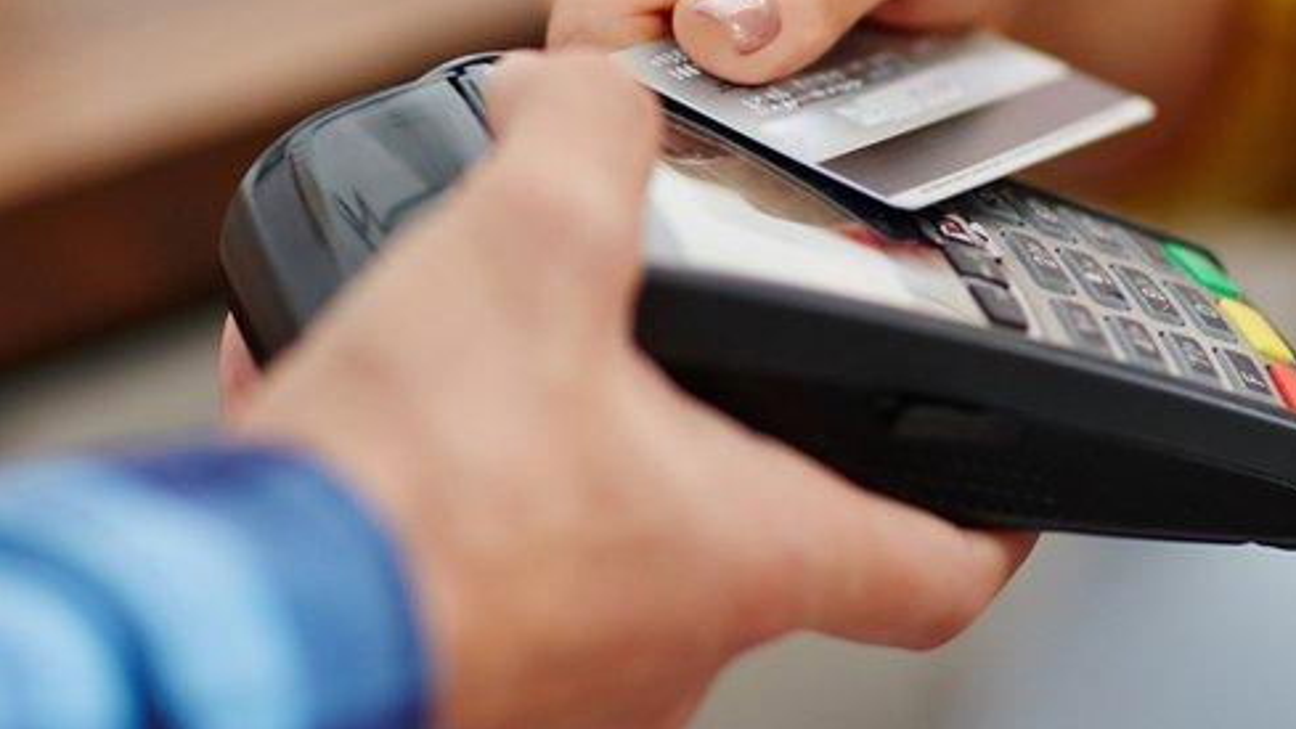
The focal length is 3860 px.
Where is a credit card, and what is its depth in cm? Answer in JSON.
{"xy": [905, 112], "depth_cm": 56.6}
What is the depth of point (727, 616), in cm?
48.8
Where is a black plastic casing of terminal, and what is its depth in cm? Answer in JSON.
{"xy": [828, 359], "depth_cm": 49.9}
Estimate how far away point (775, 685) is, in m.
0.843
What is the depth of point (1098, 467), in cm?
52.0
